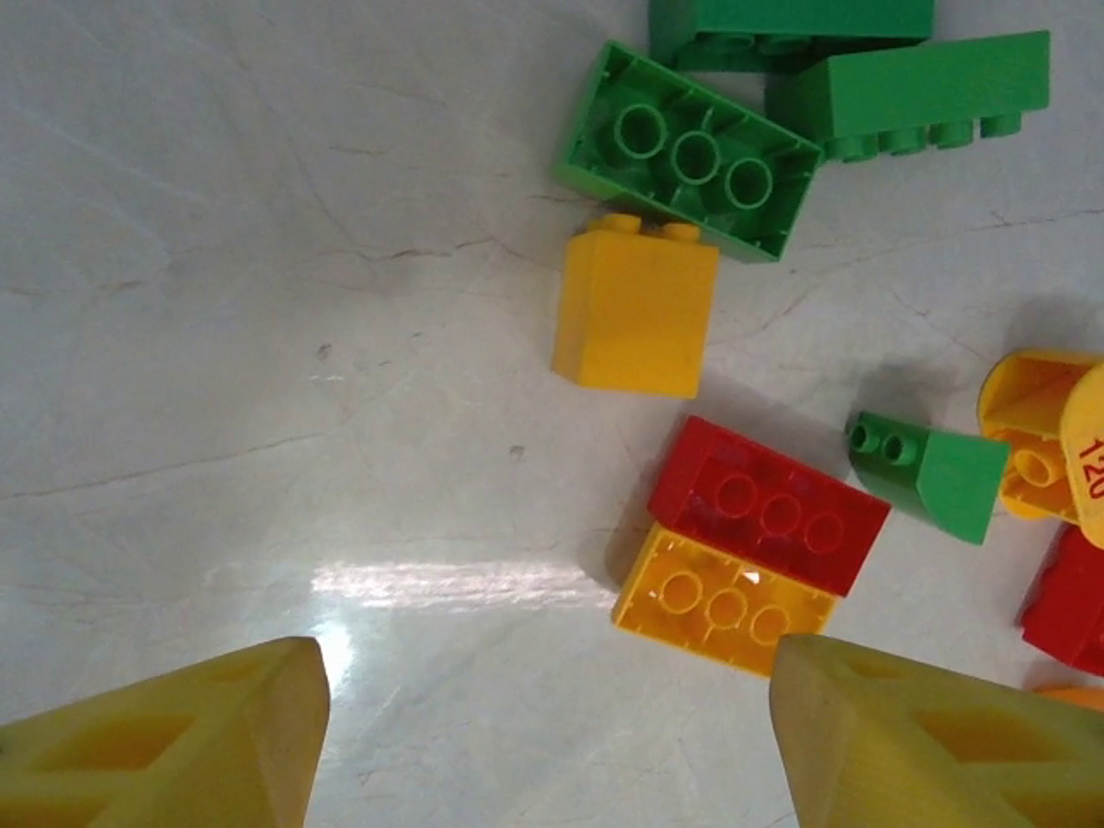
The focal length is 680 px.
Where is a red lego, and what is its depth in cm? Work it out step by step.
Position in the image: (730, 492)
Endpoints: (667, 465), (867, 554)
Size in pixels = sqrt((867 - 667)^2 + (554 - 465)^2) = 219 px
Physical size: about 6.7 cm
Depth = focal length * physical size / size in pixels = 680 * 6.7 / 219 = 20.8 cm
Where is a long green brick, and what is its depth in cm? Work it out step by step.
Position in the image: (894, 102)
Endpoints: (905, 49), (918, 150)
Size in pixels = sqrt((918 - 905)^2 + (150 - 49)^2) = 102 px
Physical size: about 2.6 cm
Depth = focal length * physical size / size in pixels = 680 * 2.6 / 102 = 17.3 cm
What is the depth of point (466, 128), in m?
0.180
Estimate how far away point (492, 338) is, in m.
0.192
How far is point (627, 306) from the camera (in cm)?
16.5
